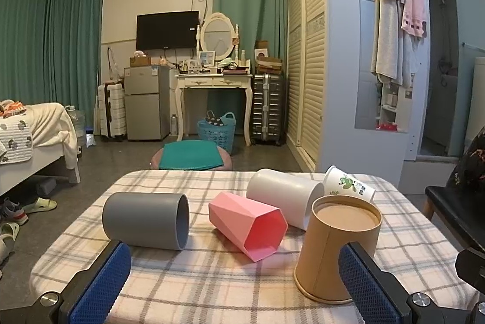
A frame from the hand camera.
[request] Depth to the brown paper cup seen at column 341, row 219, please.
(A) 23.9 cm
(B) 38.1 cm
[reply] A
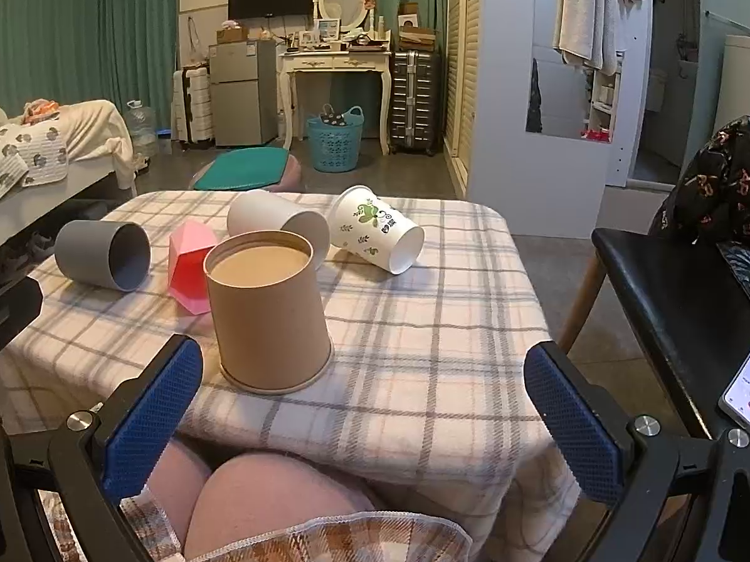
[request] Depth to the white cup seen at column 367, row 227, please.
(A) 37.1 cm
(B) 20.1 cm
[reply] A
